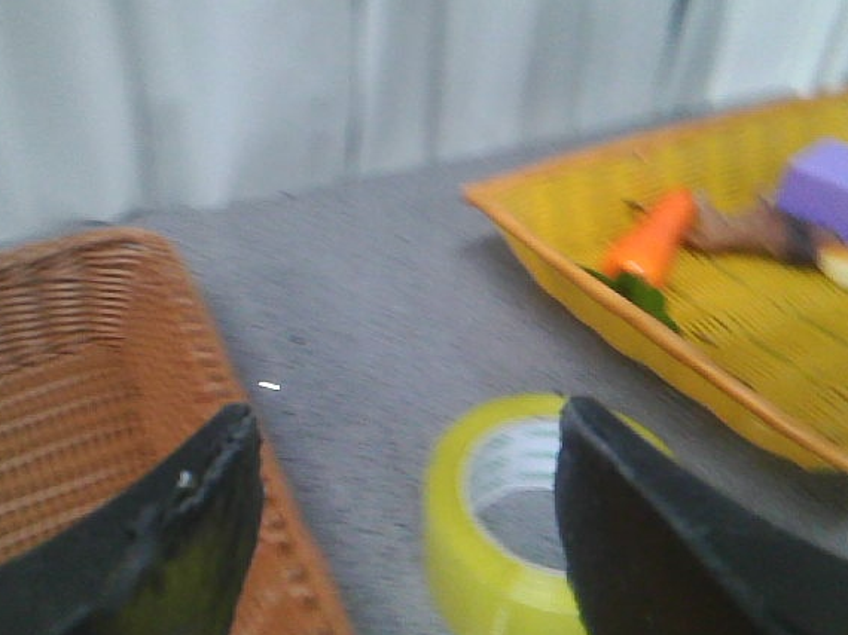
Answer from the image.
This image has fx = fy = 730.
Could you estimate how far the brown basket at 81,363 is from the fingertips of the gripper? The straight-line distance between the gripper tips and the brown basket at 81,363 is 13.4 inches.
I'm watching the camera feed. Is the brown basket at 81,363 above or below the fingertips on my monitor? The brown basket at 81,363 appears above the fingertips in the picture.
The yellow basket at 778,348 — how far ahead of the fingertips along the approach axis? Along the gripper's pointing direction, the yellow basket at 778,348 lies ahead of the fingertips by 11.9 inches.
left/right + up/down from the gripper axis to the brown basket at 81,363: Aligning the claw with the brown basket at 81,363 in the gripper's frame takes 6.9 inches to the left and 4.5 inches down.
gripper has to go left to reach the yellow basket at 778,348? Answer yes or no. No.
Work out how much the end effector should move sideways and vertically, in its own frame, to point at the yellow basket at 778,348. Aligning the claw with the yellow basket at 778,348 in the tool frame takes 9.0 inches to the right and 4.9 inches down.
